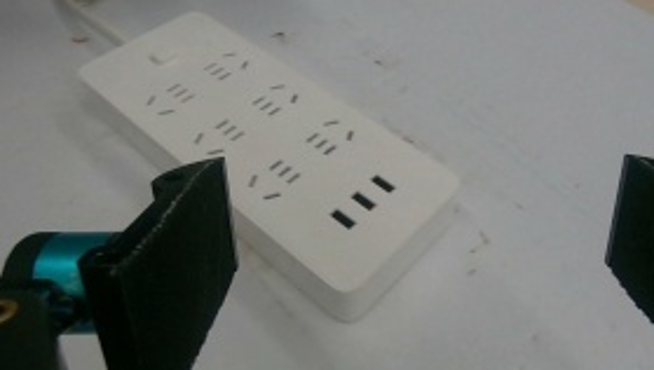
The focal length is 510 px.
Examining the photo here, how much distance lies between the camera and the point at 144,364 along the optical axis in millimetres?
77

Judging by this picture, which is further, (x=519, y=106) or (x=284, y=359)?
(x=519, y=106)

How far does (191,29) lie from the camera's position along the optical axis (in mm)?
330

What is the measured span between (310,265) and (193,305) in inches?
4.98

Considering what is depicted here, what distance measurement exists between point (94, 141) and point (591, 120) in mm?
302

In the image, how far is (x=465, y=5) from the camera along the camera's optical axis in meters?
0.393

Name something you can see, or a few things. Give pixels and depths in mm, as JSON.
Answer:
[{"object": "power strip", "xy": [273, 155], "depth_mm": 261}]

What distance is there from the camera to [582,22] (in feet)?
1.232

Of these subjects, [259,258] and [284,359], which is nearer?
[284,359]

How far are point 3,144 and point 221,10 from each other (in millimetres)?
173

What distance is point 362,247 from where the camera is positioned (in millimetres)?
222

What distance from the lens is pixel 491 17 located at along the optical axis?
38.2 cm

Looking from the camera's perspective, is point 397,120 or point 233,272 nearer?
point 233,272

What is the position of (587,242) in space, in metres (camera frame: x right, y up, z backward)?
(0.136, -0.030, -0.252)

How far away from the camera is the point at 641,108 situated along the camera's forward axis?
31.3cm

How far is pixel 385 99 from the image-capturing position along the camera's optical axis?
12.90 inches

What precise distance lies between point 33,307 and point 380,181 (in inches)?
7.36

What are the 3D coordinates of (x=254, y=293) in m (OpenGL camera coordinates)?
(-0.034, -0.052, -0.244)
